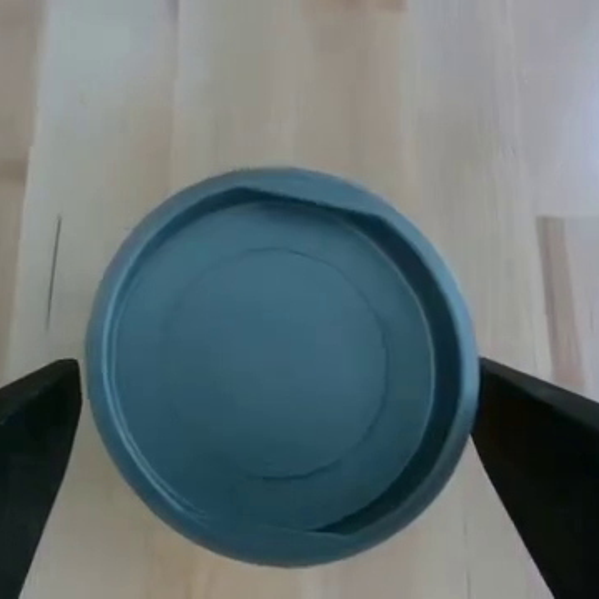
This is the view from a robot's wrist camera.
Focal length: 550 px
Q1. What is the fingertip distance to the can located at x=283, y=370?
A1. 0.018 meters

